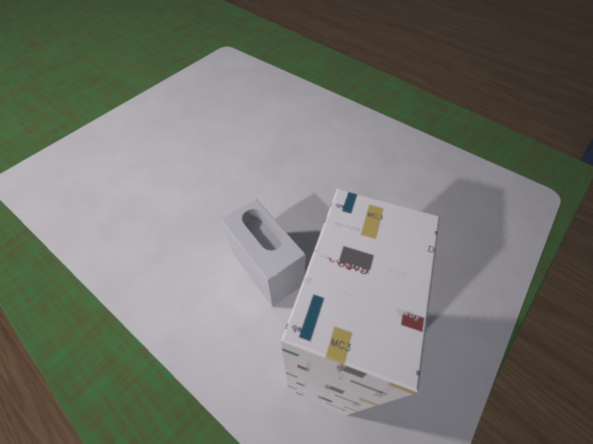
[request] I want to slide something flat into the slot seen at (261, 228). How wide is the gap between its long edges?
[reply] 1.8 centimetres
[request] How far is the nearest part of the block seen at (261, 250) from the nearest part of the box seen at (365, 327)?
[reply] 2.4 centimetres
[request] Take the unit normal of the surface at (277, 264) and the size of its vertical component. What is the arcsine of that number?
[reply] 90°
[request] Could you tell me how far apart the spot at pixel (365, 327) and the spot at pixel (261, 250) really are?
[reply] 14.7 centimetres
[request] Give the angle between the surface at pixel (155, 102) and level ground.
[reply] 0°
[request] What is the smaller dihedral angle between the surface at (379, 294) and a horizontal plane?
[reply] 0°
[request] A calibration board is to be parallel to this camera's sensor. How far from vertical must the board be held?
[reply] 56°
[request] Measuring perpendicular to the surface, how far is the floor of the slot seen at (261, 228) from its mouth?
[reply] 1.5 centimetres
